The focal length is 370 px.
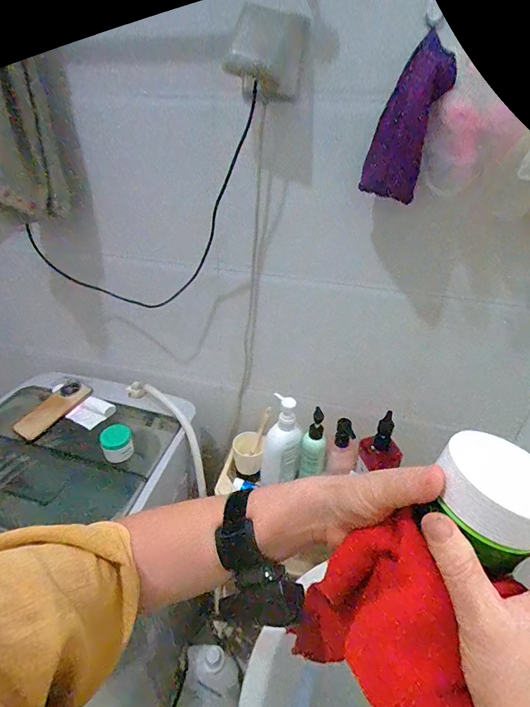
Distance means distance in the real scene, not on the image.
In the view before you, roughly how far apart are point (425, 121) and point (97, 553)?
2.058ft

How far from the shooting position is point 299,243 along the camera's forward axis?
737 millimetres

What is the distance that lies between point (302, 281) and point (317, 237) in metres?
0.096

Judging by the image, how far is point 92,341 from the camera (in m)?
0.967

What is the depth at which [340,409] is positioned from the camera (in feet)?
2.696

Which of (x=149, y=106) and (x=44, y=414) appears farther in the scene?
(x=44, y=414)

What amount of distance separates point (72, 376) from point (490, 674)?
40.46 inches

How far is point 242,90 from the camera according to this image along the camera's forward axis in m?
0.672

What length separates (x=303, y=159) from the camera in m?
0.652

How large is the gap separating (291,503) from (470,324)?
0.577 meters

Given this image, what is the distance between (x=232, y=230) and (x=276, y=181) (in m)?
0.117

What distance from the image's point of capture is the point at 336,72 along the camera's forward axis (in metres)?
0.583

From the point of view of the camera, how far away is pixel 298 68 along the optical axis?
57.0 cm

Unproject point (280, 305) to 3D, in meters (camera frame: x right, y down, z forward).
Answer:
(0.034, -0.106, 0.817)

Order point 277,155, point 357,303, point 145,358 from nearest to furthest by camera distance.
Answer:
point 277,155 → point 357,303 → point 145,358

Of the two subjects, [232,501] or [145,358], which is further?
[145,358]

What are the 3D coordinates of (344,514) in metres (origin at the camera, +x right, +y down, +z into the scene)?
(0.061, 0.123, 0.280)

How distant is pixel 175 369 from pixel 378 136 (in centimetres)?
68.6

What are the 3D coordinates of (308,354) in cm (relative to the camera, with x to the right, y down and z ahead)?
(10.2, 0.3, 85.2)

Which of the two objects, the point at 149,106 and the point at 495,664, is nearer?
the point at 495,664

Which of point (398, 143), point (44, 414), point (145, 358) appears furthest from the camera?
point (145, 358)

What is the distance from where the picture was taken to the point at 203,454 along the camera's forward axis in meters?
0.970

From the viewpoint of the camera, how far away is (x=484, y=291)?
687mm
